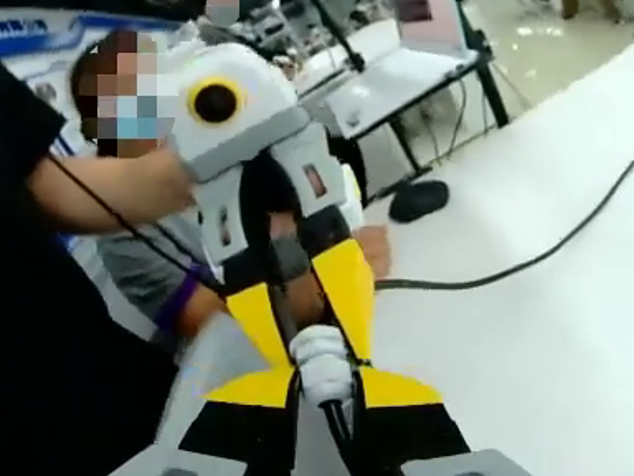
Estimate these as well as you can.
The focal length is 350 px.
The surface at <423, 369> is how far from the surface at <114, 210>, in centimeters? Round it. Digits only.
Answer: 35
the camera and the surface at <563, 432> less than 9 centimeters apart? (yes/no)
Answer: no
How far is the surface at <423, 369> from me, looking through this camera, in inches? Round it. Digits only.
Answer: 13
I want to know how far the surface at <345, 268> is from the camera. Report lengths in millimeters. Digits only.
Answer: 138
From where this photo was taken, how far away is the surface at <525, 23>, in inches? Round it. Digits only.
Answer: 108
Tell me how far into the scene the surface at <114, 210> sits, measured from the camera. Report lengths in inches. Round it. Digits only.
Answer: 12
